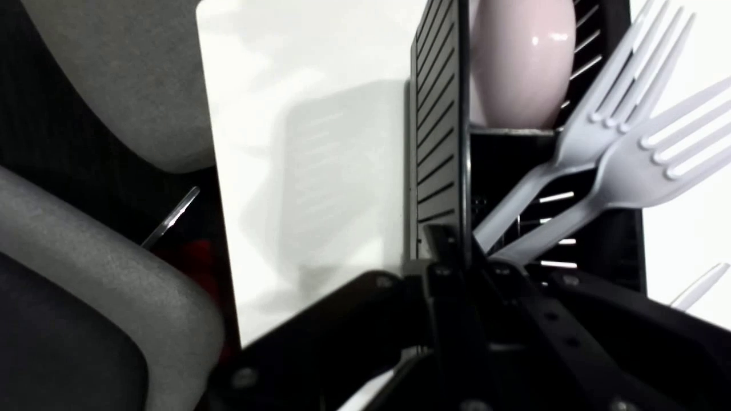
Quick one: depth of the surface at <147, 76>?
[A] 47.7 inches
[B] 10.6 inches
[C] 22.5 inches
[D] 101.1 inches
C

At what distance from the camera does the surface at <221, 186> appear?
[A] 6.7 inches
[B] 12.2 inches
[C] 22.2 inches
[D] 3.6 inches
B

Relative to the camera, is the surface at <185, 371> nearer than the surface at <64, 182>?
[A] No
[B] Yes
B

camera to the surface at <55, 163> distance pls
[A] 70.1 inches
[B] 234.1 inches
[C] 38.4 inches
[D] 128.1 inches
C

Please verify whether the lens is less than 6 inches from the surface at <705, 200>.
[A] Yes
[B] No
B

